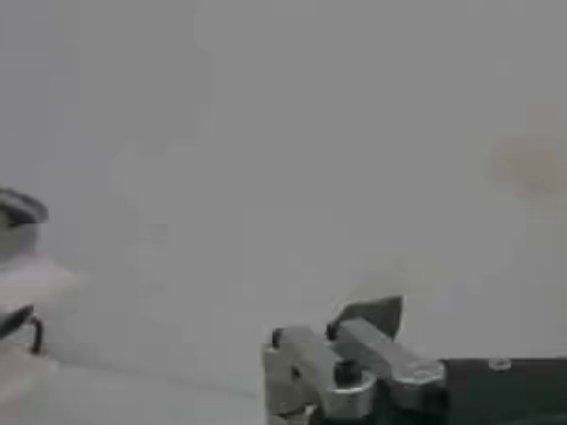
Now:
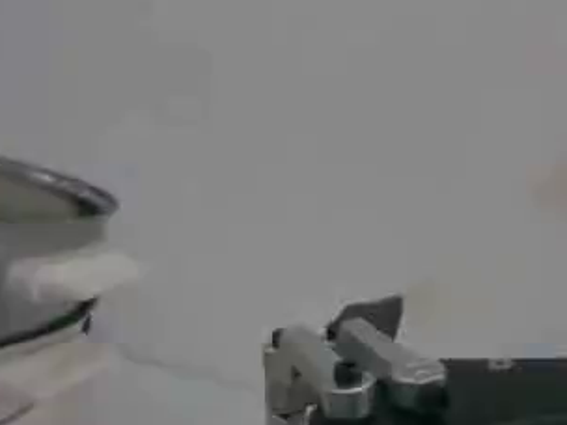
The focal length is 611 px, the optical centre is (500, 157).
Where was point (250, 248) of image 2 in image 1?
[203, 248]
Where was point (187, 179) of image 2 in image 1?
[133, 182]
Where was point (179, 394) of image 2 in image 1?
[138, 399]
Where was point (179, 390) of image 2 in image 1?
[138, 395]
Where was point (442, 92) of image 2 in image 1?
[389, 79]
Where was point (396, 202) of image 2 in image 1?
[348, 193]
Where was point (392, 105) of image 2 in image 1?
[339, 95]
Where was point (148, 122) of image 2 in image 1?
[88, 125]
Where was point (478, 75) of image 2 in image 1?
[424, 60]
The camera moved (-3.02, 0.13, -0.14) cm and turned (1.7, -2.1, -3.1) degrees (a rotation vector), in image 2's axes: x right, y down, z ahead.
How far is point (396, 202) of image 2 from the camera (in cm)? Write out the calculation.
In image 1: (348, 193)
Lens distortion: small
With the camera's turn undone = (348, 193) rotated by (-1.7, 2.1, 3.1) degrees = (369, 203)
Shift in x = 369 - 396 = -27 px
Pixels from centre = 369 - 500 = -131 px
Depth = (focal length · move right - pixels from centre · move ahead) / shift = (611 · (-3.02) - (-131) · (-0.14)) / (-27) = (-1845.22 - 18.34) / (-27) = -1863.56 / (-27) = 69.0 cm
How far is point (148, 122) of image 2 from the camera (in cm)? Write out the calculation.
In image 1: (88, 125)
Lens distortion: too large to triangulate
Depth by eye ≈ 70.5 cm
